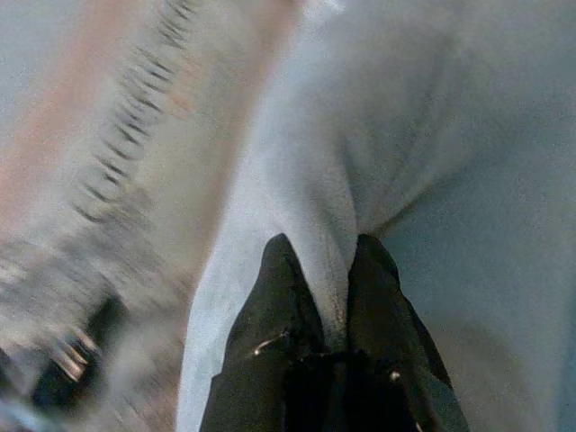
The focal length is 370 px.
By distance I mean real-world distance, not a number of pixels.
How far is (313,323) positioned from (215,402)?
0.066ft

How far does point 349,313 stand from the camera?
0.066m

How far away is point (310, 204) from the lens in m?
0.080

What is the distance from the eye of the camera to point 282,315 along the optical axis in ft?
0.205

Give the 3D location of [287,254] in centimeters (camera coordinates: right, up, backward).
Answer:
(0.0, -0.8, -7.3)

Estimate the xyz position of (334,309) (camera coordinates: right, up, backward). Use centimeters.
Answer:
(0.9, -1.7, -6.6)

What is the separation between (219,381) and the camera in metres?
0.060

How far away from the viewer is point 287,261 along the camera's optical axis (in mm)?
71

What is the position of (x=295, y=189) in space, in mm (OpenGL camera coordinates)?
(2, 6, -84)

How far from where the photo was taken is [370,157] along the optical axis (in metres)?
0.097

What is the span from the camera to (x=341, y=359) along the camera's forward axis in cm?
6.3

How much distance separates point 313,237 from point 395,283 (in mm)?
19

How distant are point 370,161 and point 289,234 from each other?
0.115 ft

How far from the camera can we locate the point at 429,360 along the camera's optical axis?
0.061m

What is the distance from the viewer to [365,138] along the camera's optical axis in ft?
0.320

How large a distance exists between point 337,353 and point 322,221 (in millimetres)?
26
